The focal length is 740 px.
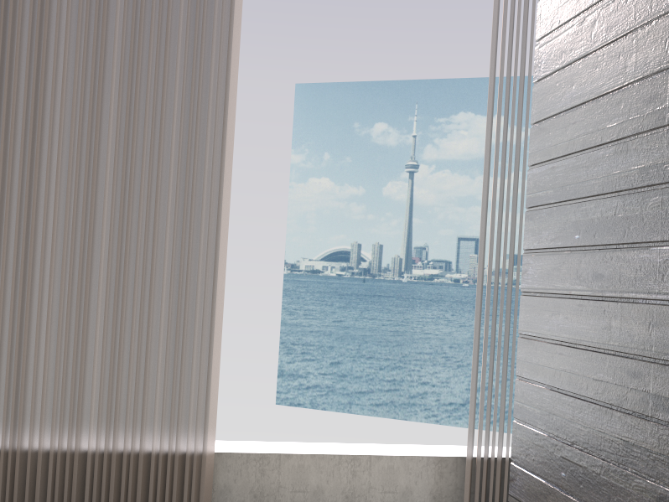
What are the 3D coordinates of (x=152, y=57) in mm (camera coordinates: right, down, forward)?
(-608, -648, 2494)

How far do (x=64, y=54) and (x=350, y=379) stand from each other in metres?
30.9

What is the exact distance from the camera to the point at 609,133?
72.8 inches

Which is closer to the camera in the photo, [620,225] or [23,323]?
[620,225]

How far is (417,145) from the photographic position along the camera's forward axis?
3230 centimetres

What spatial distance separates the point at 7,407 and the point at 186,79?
4.04ft

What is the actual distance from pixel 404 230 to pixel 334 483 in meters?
29.8

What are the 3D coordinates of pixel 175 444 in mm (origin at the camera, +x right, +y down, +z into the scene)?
(-541, 660, 2499)

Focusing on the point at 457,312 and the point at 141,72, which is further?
the point at 457,312

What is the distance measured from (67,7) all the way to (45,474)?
1.54m

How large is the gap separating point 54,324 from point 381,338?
1190 inches

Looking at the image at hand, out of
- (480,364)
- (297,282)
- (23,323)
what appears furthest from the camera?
(297,282)

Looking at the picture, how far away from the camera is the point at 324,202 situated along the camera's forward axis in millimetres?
33457

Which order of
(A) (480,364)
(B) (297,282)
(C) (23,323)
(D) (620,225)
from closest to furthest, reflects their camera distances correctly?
(D) (620,225) → (C) (23,323) → (A) (480,364) → (B) (297,282)

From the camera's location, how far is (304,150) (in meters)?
33.9

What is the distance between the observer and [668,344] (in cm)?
157

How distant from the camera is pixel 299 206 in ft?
111

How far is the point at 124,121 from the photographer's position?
2487 millimetres

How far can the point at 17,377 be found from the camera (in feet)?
7.79

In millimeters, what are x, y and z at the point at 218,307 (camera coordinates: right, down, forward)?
(-397, 192, 2526)

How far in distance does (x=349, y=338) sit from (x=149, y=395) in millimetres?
30481

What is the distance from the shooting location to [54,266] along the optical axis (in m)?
2.40

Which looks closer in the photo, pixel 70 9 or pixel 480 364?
pixel 70 9
